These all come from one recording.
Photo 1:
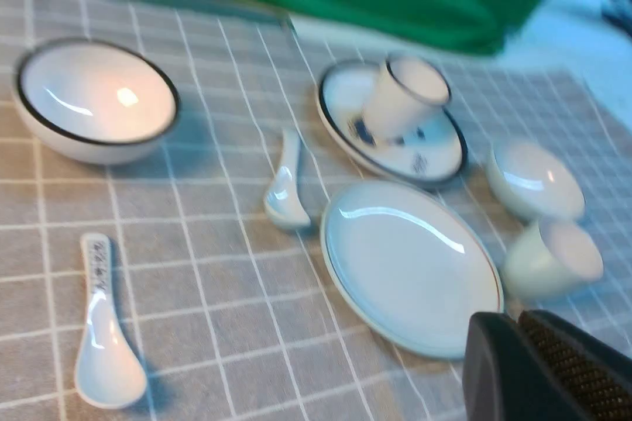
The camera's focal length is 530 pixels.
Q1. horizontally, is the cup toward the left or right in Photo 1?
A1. right

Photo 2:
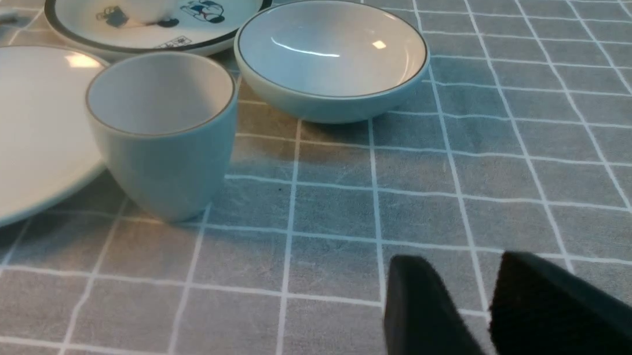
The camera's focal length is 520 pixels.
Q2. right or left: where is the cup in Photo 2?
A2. left

